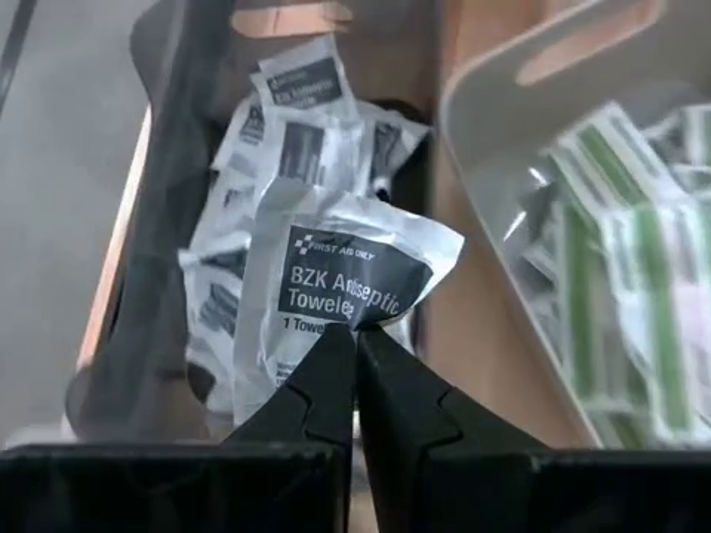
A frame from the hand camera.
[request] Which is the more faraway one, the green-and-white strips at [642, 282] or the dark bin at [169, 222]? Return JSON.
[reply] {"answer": "dark bin"}
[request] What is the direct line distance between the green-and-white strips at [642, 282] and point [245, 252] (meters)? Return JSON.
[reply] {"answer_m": 0.165}
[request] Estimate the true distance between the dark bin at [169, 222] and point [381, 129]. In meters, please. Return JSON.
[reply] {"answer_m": 0.118}
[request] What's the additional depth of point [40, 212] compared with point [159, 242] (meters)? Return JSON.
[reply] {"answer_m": 1.079}
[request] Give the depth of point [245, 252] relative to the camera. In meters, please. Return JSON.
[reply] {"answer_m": 0.230}
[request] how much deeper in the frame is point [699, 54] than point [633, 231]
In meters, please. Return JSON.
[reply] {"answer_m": 0.030}
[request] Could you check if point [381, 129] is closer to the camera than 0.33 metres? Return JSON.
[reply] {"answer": true}
